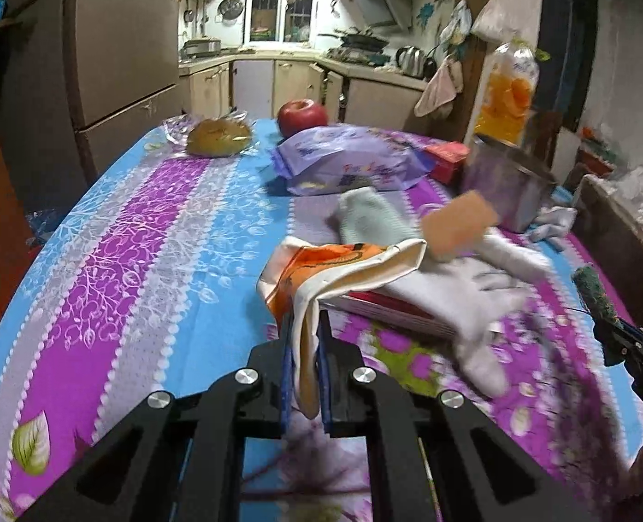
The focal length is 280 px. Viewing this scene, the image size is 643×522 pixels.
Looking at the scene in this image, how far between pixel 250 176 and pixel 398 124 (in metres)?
1.383

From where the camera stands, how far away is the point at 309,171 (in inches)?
11.32

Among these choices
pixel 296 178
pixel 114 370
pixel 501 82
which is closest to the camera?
pixel 114 370

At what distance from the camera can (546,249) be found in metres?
0.308

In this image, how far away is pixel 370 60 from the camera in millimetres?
1573

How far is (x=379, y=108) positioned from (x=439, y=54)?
51.3 centimetres

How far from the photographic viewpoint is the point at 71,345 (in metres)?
0.140

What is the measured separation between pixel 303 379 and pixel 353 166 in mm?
244

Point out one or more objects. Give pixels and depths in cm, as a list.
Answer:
- floral tablecloth (142, 272): 19.9 cm
- white glove (465, 286): 17.2 cm
- red box (447, 159): 35.5 cm
- purple snack bag (345, 162): 28.8 cm
- wrapped bun (219, 136): 34.9 cm
- apple (302, 115): 37.3 cm

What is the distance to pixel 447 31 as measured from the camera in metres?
0.967

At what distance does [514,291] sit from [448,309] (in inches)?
2.47

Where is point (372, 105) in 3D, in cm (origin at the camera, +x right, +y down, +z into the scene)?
(28.4, -83.3, 133.7)

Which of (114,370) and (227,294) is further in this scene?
(227,294)

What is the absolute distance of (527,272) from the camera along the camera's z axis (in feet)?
0.563

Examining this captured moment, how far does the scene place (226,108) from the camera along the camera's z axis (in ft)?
6.830

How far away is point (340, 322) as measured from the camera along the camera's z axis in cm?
19.4

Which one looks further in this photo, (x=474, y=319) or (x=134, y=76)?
(x=134, y=76)

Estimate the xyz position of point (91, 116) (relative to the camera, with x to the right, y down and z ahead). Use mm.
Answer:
(-506, -321, 406)
